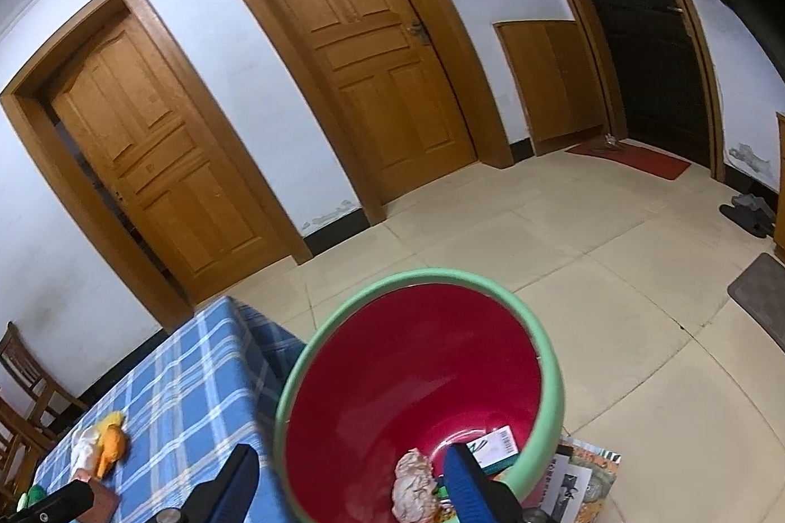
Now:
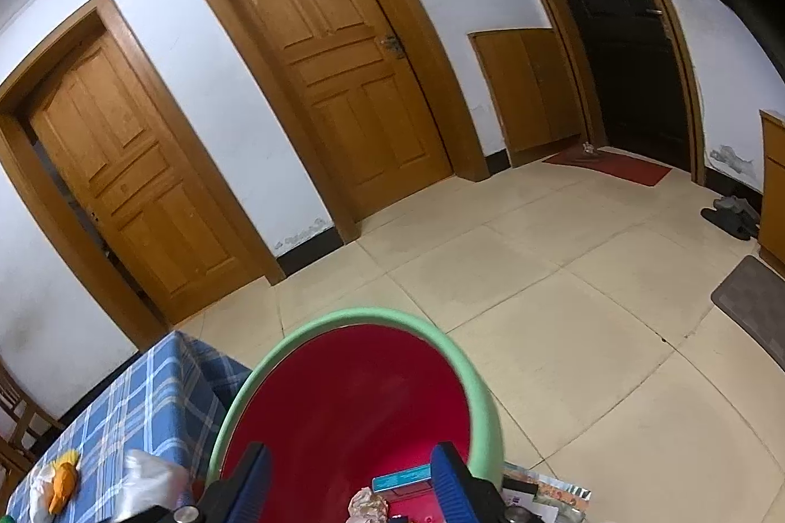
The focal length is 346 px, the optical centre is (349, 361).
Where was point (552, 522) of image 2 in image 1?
[585, 485]
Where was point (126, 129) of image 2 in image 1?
[151, 110]
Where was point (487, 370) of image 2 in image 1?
hidden
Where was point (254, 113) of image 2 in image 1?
[282, 95]
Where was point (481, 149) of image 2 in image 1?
[506, 137]
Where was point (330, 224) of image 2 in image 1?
[357, 205]
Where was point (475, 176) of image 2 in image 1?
[500, 163]
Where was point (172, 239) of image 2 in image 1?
[198, 219]
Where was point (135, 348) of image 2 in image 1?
[159, 326]
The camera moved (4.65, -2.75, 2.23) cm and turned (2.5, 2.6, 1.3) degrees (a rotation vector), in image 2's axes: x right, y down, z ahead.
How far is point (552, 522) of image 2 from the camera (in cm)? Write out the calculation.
In image 1: (585, 485)
Lens distortion: too large to triangulate
Depth by eye ≈ 31.4 cm
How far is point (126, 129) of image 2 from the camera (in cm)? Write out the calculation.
In image 1: (151, 110)
Lens distortion: too large to triangulate
Depth by eye ≈ 124.3 cm
